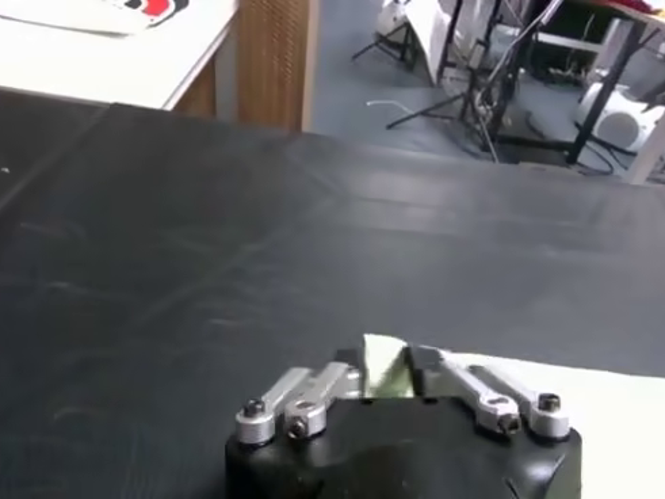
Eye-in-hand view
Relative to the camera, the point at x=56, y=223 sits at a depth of 273 mm.
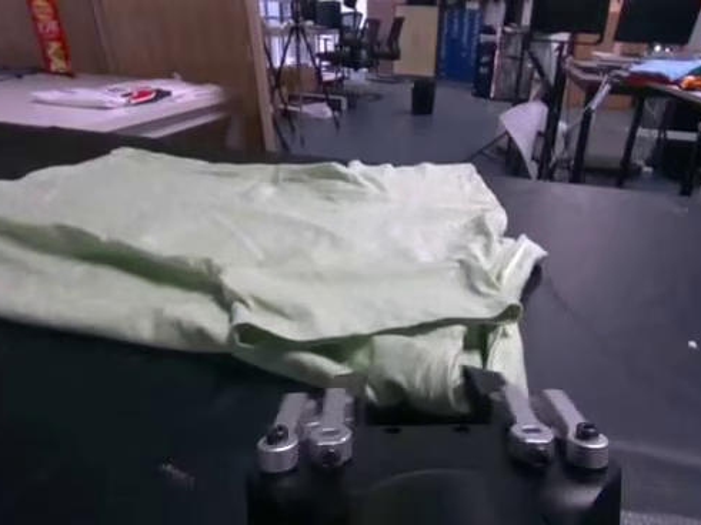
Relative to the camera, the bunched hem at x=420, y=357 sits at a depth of 253 mm.
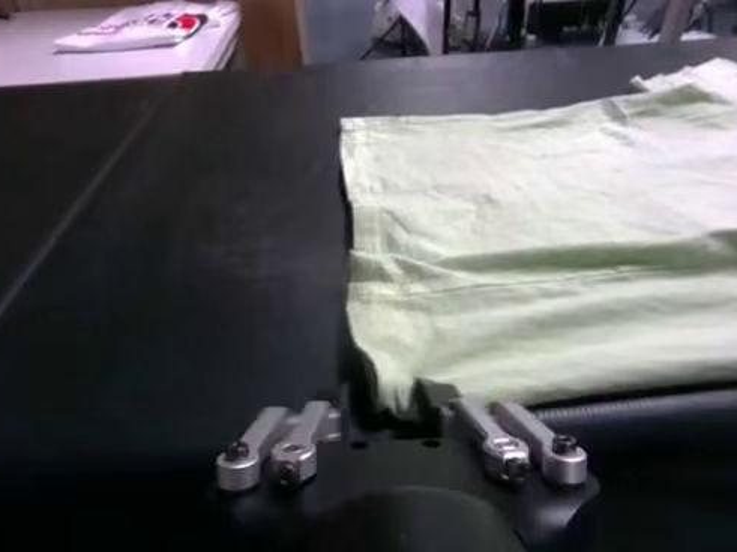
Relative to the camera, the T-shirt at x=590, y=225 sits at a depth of 319 mm.
